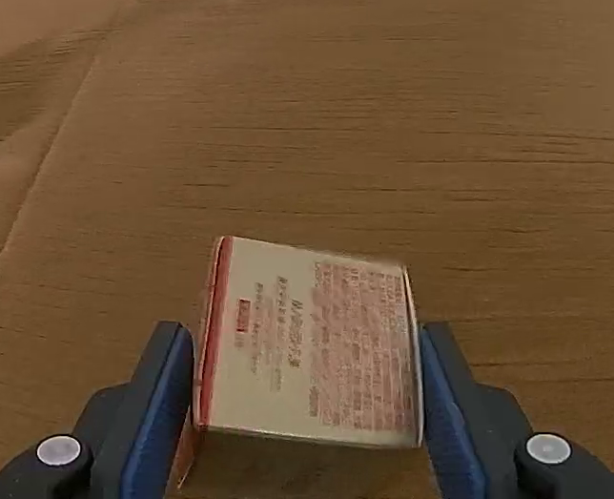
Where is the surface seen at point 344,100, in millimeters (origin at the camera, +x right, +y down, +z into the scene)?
(17, -68, 263)

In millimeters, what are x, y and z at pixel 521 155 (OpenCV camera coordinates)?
(90, -38, 234)

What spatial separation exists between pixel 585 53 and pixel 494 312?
0.172m

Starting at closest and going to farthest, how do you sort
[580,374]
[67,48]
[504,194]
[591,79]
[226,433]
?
[226,433] → [580,374] → [504,194] → [591,79] → [67,48]

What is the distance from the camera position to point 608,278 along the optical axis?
19.4cm

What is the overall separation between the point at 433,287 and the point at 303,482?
98 mm

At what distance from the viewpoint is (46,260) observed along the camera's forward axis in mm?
218

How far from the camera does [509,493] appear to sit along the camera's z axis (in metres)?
0.075

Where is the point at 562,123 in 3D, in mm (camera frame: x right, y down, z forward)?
(115, -54, 243)

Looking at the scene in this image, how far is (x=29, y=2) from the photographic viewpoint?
0.367 metres

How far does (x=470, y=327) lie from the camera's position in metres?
0.188

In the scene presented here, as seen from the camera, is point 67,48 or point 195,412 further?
point 67,48

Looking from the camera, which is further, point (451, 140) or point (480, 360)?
point (451, 140)

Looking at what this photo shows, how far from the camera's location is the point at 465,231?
0.213m

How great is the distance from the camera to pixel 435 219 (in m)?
0.217

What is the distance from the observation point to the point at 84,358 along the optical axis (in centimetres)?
19.1

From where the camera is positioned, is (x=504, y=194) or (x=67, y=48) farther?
(x=67, y=48)

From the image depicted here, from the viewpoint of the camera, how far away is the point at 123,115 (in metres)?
0.271

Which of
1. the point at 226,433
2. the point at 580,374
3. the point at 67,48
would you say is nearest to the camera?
the point at 226,433

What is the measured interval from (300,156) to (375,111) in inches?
1.70

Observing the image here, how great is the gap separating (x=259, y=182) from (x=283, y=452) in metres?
0.146

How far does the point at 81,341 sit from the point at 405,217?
0.416 ft

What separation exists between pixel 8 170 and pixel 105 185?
5.7 cm
